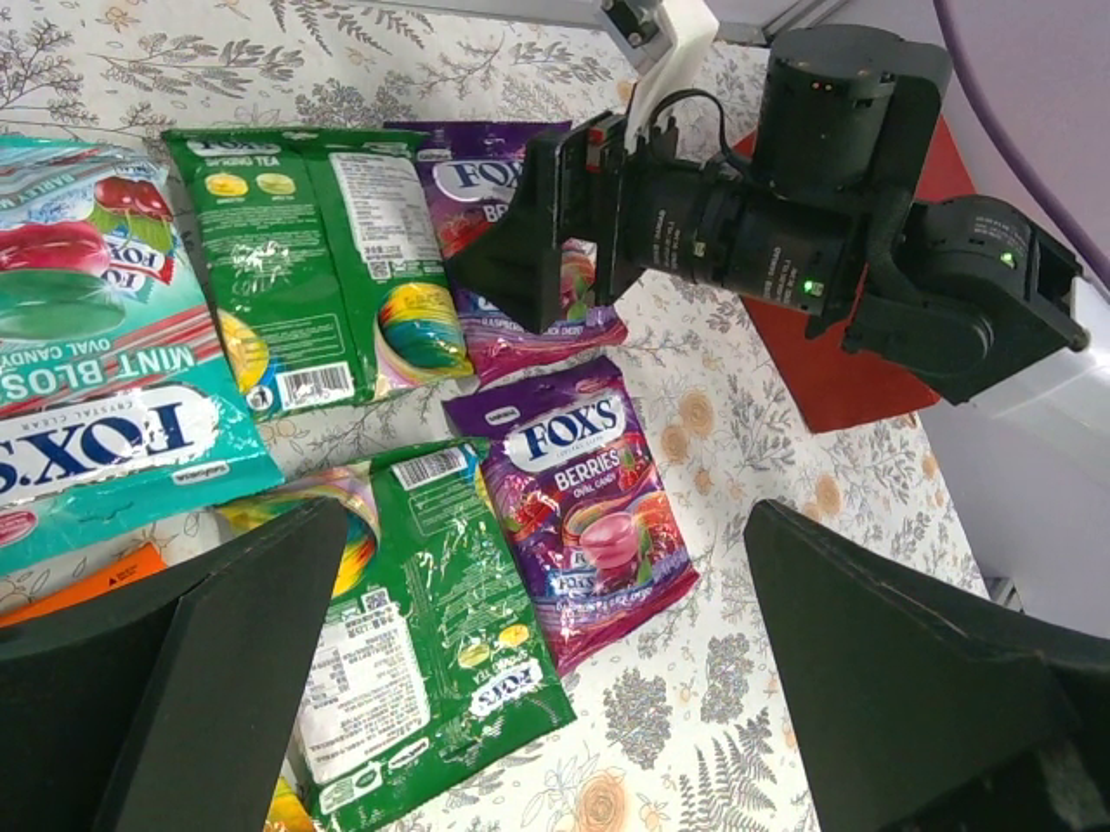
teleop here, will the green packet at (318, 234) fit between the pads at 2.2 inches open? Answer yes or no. No.
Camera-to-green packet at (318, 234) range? Depth: 13.5 inches.
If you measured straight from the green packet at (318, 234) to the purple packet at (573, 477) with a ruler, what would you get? Looks like 7.8 inches.
